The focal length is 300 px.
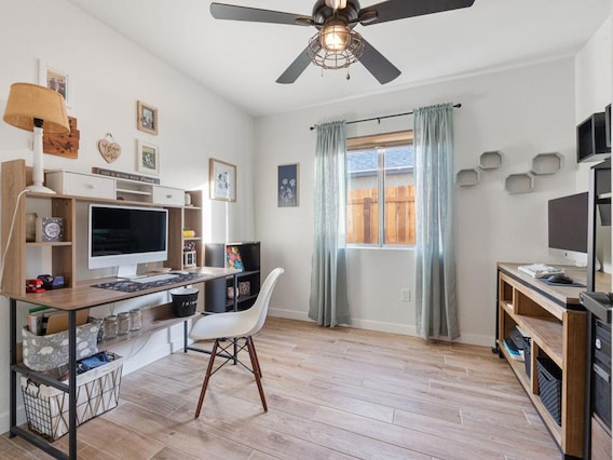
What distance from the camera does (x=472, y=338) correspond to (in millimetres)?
2968

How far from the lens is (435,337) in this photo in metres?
2.97

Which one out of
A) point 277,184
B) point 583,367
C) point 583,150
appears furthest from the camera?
point 277,184

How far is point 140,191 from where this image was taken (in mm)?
2253

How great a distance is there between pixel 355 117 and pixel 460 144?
113 cm

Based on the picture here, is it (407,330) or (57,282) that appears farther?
(407,330)

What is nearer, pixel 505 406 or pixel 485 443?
pixel 485 443

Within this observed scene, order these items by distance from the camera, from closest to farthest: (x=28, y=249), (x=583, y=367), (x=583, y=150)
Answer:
(x=583, y=367) → (x=28, y=249) → (x=583, y=150)

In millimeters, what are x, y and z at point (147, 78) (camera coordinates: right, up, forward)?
(-1358, 1289, 2454)

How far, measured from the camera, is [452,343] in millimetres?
2975

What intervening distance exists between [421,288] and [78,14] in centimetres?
359

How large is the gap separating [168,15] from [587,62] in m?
3.25

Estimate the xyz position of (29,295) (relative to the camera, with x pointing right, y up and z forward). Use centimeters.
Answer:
(-147, -35, 150)

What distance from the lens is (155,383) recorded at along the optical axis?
2142mm

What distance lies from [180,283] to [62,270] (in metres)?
0.70

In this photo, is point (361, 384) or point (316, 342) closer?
point (361, 384)

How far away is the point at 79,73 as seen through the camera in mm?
1963

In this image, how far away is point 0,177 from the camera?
159 cm

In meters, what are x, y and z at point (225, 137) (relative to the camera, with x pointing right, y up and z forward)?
(-0.96, 1.08, 3.42)

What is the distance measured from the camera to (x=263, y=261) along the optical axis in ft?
12.7

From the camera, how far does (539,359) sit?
1840mm

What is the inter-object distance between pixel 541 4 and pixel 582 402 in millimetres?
2383

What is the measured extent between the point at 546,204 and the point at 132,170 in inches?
141
